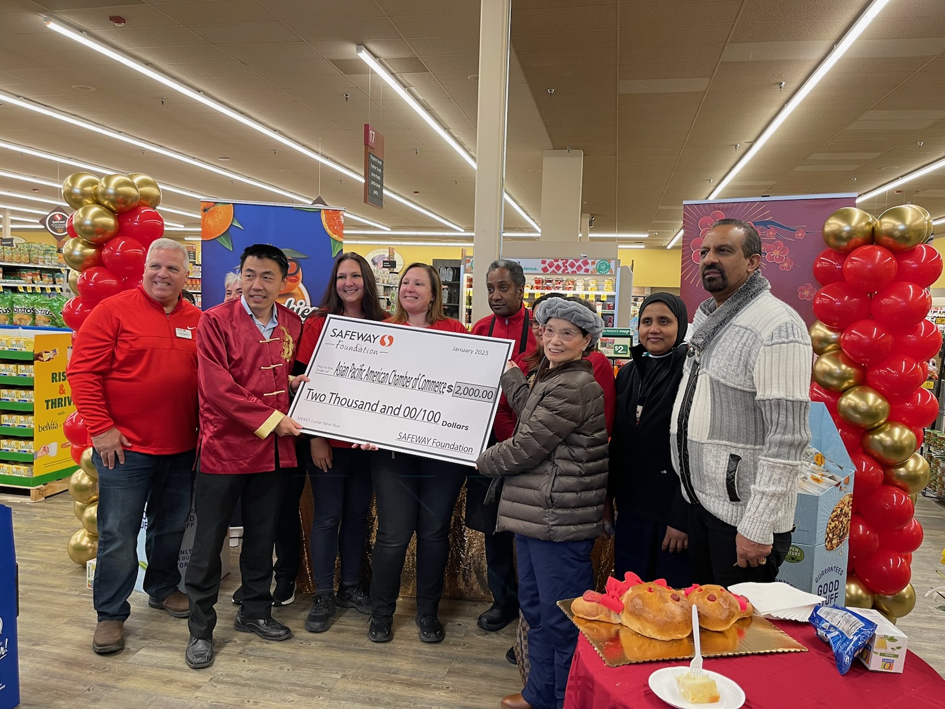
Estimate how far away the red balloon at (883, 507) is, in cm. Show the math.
Endpoints: (868, 523), (907, 494)
True size ≈ 25.8 cm
Size in the image = √((907 - 868)² + (523 - 494)²) = 49 px
Focal length ≈ 640 px
Distance = focal length · true size / size in the image = 640 · 25.8 / 49 = 337.0 cm
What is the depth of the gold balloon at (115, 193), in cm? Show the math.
Endpoints: (96, 194), (139, 194)
True size ≈ 24.0 cm
Size in the image = 139 - 96 = 43 px
Distance = focal length · true size / size in the image = 640 · 24.0 / 43 = 357.2 cm
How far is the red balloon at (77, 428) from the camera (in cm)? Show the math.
Endpoints: (71, 413), (86, 446)
True size ≈ 20.7 cm
Size in the image = √((86 - 71)² + (446 - 413)²) = 36 px
Distance = focal length · true size / size in the image = 640 · 20.7 / 36 = 368.0 cm
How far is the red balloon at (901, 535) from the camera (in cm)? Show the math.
Endpoints: (878, 535), (923, 535)
True size ≈ 24.3 cm
Size in the image = 923 - 878 = 45 px
Distance = focal length · true size / size in the image = 640 · 24.3 / 45 = 345.6 cm
